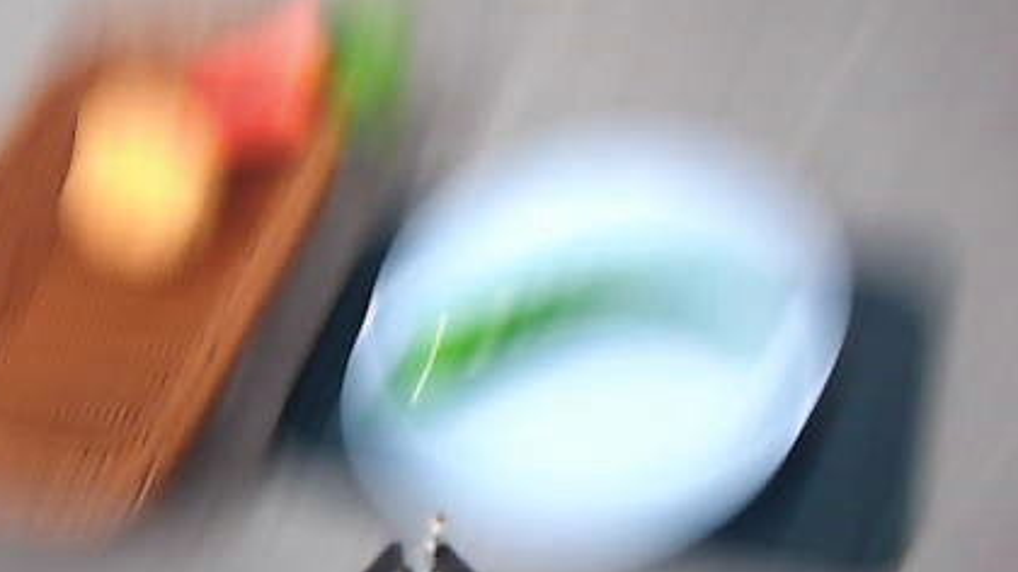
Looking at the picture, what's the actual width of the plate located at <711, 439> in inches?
Probably around 7.4 in.
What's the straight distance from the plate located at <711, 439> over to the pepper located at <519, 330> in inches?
Around 3.9 in, point to point.
